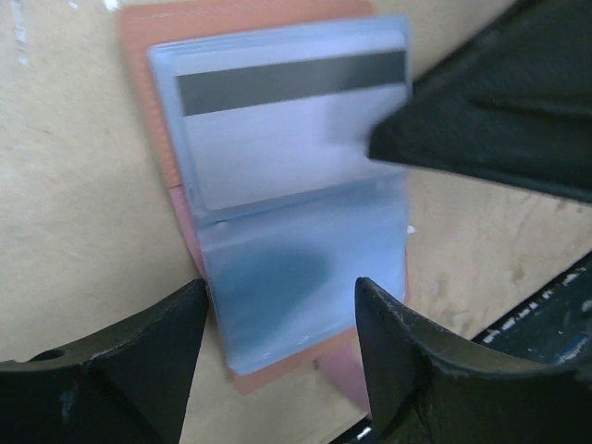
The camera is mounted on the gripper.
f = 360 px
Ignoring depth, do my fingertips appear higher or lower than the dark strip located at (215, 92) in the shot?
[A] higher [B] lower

[B] lower

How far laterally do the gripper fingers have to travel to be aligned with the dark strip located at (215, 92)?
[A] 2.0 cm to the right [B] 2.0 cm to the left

[B] 2.0 cm to the left

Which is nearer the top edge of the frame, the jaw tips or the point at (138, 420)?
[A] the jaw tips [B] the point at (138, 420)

[A] the jaw tips

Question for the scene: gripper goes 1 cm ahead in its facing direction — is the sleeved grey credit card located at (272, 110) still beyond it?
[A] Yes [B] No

[A] Yes

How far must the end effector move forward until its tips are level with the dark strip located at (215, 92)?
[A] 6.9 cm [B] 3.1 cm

[B] 3.1 cm

